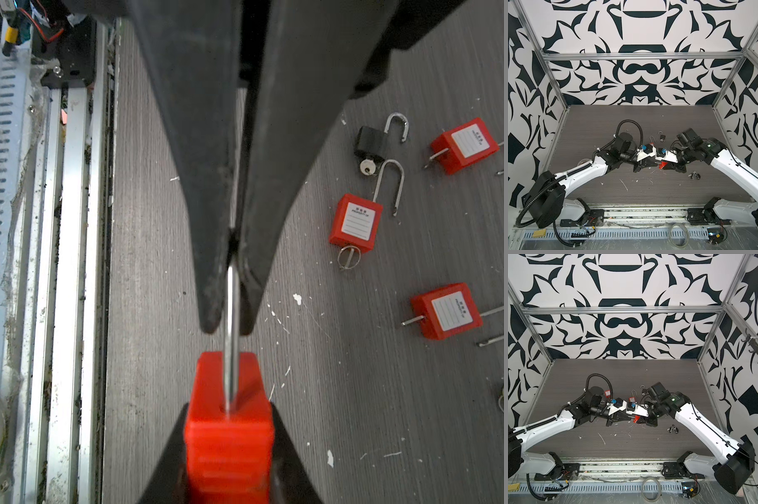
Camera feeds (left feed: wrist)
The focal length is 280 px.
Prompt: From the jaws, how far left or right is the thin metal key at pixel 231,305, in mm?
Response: right: 2 mm

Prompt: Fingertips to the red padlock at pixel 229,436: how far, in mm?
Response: roughly 32 mm

